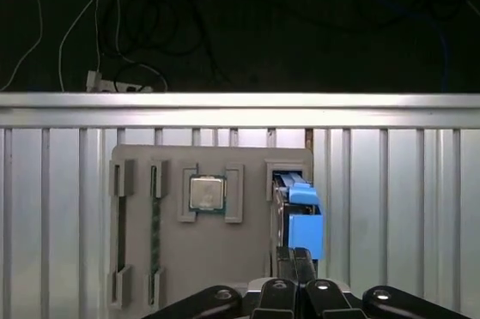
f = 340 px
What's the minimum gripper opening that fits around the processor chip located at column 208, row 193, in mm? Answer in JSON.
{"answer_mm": 33}
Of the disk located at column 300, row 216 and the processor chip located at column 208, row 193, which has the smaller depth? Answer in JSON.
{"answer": "disk"}
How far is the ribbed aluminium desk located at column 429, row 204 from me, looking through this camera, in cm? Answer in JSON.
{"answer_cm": 36.3}
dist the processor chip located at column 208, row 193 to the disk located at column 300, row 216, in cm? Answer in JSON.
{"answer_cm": 16.0}
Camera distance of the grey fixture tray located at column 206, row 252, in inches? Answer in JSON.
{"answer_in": 13.8}
